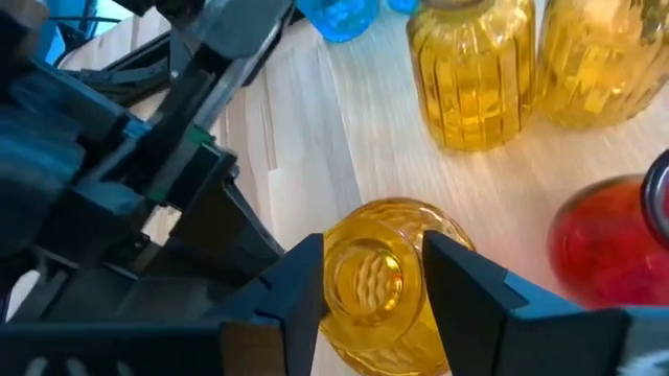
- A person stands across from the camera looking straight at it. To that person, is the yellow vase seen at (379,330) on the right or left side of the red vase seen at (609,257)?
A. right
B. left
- A. right
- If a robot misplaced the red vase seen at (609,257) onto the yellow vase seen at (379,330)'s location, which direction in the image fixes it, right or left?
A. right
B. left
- A. right
